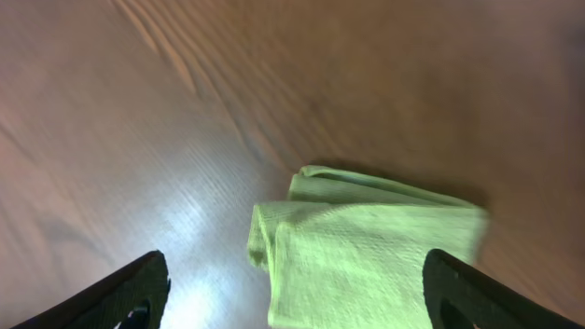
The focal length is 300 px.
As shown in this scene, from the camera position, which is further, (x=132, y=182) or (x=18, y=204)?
(x=18, y=204)

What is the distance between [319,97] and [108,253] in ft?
0.871

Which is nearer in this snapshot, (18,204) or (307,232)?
(307,232)

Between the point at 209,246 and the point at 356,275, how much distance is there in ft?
0.468

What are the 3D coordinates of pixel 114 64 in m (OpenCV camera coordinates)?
(-0.189, -0.106, 0.317)

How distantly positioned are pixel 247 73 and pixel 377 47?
0.121 m

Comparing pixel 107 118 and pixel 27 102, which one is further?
pixel 27 102

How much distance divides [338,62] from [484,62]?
0.397ft

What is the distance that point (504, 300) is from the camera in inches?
2.47

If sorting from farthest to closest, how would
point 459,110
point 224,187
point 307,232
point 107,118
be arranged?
point 107,118 → point 224,187 → point 459,110 → point 307,232

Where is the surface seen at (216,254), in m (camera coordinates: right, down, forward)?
(-0.072, 0.086, 0.287)

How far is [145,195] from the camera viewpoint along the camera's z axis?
0.997 ft

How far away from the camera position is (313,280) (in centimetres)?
23.1

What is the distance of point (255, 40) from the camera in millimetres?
288

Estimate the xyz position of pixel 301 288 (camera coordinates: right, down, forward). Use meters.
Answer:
(0.007, 0.096, 0.235)

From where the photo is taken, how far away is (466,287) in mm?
73

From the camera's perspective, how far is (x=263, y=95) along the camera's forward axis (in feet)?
0.933

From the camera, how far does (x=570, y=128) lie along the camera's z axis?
0.776 ft

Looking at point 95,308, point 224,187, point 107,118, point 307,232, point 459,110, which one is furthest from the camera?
point 107,118

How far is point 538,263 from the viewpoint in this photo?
0.237 meters

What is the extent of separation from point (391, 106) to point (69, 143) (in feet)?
1.098

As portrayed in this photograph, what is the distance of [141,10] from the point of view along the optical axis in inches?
12.34

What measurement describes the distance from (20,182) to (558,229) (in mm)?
522
